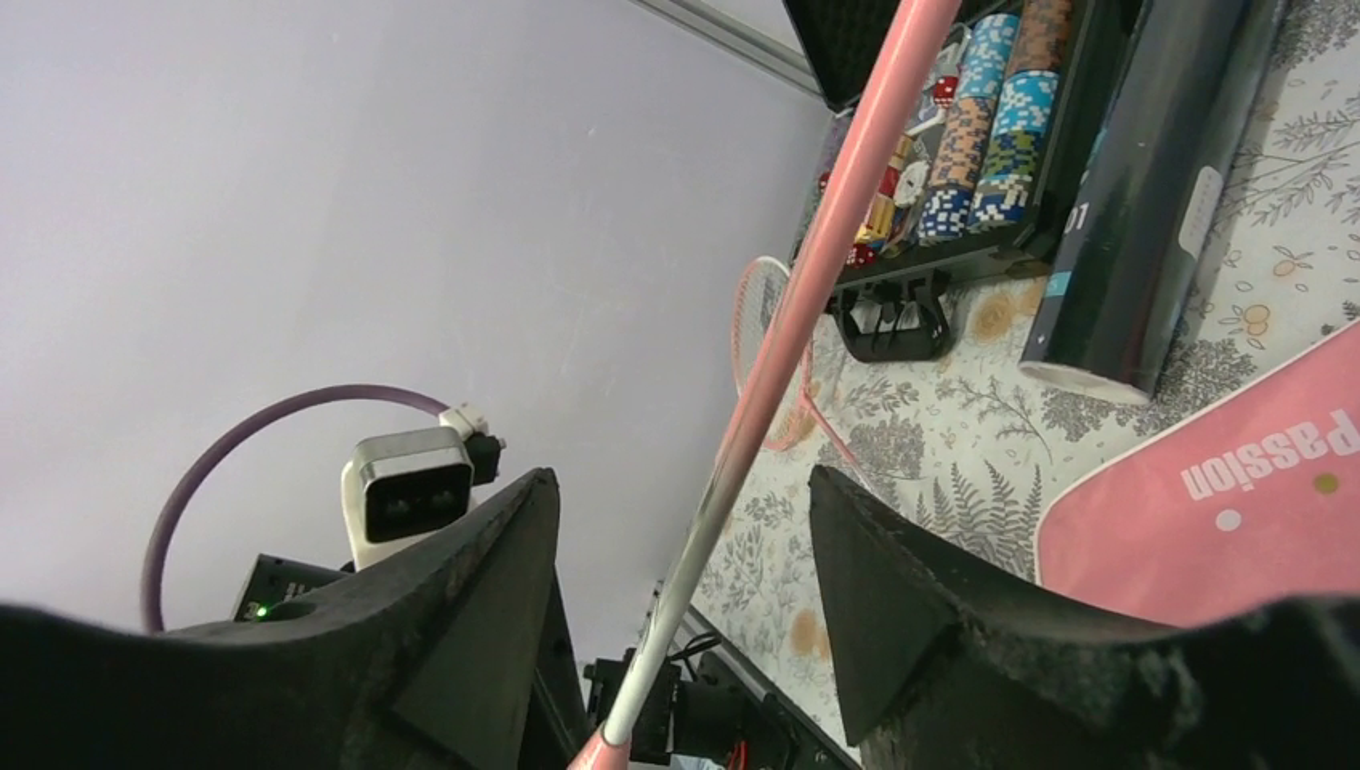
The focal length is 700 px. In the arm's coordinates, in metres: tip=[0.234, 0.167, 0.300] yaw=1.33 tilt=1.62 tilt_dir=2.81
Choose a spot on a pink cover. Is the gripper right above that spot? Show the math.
Pink cover: at (1206, 528)
Spot straight below the gripper: right of the picture
Offset right in the picture ~ -0.029 m
Offset up in the picture ~ 0.089 m
Picture right, in the arm's axes = (cos(yaw), sin(yaw)) = (cos(1.33), sin(1.33)) = (0.238, 0.971)
Picture up, in the arm's axes = (-sin(yaw), cos(yaw)) = (-0.971, 0.238)
Move = offset right * picture right + offset up * picture up = -0.029 * (0.238, 0.971) + 0.089 * (-0.971, 0.238) = (-0.093, -0.007) m
Target = tip + move = (0.234, 0.167) + (-0.093, -0.007) = (0.141, 0.160) m
Distance to move = sqrt((-0.093)**2 + (-0.007)**2) = 0.093 m
Lined up (within 0.02 m)? 0.093 >= 0.02, so no
